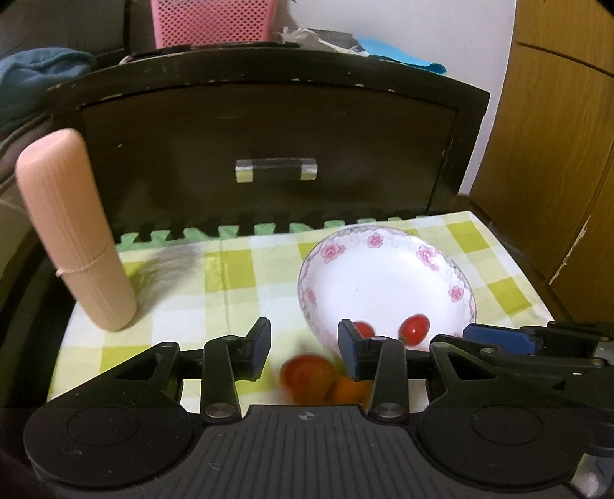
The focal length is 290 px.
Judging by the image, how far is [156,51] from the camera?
12.86 inches

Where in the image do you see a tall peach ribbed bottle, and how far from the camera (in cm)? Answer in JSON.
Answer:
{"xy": [73, 230], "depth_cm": 15.2}

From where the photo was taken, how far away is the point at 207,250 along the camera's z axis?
328 mm

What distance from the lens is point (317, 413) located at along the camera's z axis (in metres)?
0.060

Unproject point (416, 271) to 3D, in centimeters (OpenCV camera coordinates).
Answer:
(12.8, 1.4, 31.7)

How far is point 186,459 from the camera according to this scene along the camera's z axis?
1.68 inches

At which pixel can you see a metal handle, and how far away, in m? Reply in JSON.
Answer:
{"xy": [276, 168], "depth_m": 0.303}

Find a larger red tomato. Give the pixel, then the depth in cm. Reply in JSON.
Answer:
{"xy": [307, 378], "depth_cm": 20.0}

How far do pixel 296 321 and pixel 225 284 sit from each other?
0.287 feet

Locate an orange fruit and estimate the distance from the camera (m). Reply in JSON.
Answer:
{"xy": [350, 389], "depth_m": 0.204}

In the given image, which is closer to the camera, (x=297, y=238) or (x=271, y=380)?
(x=271, y=380)

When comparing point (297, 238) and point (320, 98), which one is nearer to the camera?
point (320, 98)

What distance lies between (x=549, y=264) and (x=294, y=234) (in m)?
0.717

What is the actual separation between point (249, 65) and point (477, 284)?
0.366 m

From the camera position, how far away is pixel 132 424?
0.160ft

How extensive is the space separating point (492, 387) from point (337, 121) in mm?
300

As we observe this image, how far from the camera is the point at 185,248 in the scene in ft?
1.071

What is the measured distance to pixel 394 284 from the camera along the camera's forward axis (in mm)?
306

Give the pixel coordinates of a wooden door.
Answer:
(552, 154)

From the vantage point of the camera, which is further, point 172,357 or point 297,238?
point 297,238

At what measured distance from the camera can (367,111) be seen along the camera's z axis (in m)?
0.288

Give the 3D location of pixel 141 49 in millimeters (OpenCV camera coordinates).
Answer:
(-315, -400, 366)
